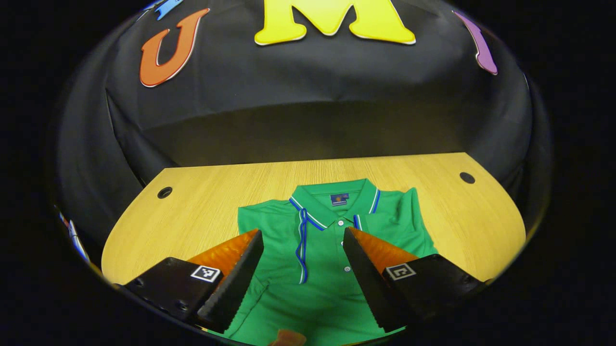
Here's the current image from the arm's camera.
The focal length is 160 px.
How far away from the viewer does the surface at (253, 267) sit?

0.09 m

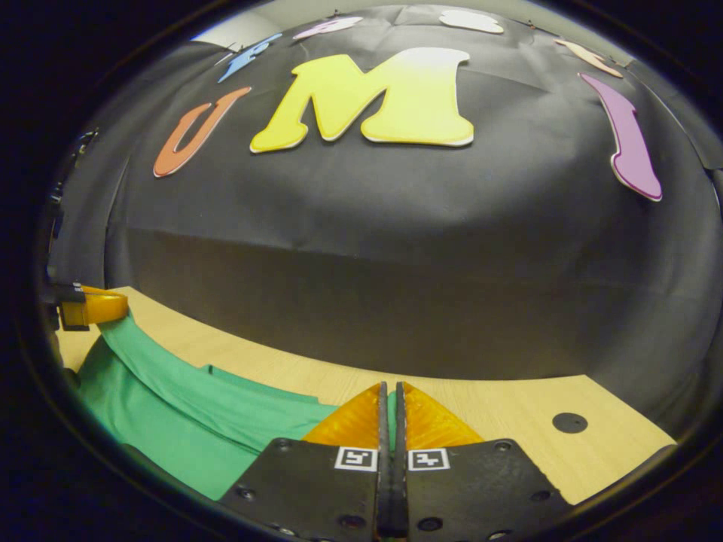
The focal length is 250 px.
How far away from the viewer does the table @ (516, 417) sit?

0.19 m

